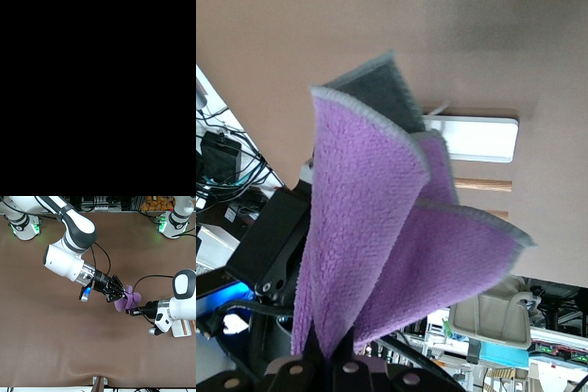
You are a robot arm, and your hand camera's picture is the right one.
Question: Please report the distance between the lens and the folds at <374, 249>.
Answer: roughly 15.0 centimeters

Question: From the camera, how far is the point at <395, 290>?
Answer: roughly 17.8 centimeters

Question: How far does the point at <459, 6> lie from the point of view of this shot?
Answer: roughly 37.7 centimeters

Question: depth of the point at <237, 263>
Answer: roughly 22.8 centimeters

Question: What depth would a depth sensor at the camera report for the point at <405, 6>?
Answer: roughly 38.7 centimeters

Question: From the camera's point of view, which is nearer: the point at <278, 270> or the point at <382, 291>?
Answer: the point at <382, 291>

